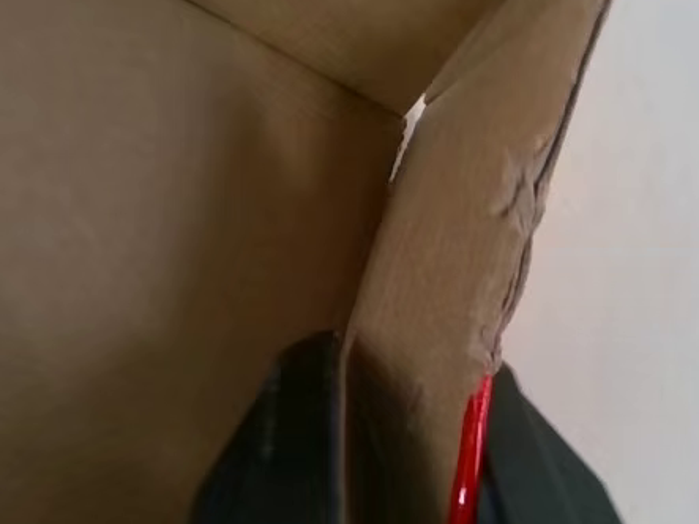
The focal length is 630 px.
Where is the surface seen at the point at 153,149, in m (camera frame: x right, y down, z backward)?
(-0.033, -0.019, -0.108)

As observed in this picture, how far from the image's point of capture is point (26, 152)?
9.9cm

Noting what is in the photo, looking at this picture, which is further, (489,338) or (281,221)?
(281,221)

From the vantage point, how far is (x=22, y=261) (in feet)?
0.313

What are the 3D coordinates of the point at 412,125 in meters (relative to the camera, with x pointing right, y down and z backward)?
(0.012, -0.027, -0.125)

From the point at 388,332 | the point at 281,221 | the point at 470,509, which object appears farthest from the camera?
the point at 281,221

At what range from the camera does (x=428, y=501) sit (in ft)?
0.202

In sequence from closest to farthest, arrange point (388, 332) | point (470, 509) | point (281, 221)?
1. point (470, 509)
2. point (388, 332)
3. point (281, 221)

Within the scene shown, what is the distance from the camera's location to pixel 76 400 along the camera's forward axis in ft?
0.311

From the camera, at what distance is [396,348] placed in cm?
7.5

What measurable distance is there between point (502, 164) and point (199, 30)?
0.071m

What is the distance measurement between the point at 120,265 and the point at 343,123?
0.163 ft

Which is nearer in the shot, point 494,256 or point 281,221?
point 494,256

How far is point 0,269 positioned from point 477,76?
7.7 cm

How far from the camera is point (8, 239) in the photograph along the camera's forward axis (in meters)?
0.095

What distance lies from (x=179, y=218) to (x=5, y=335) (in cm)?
3.2

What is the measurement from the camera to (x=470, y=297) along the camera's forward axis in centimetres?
6.3

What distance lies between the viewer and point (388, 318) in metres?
0.084

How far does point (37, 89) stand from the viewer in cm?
10.2

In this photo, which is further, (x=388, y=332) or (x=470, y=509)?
(x=388, y=332)

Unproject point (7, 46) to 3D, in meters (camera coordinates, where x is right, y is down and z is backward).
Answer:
(-0.054, -0.034, -0.100)

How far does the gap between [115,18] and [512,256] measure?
8.4 cm
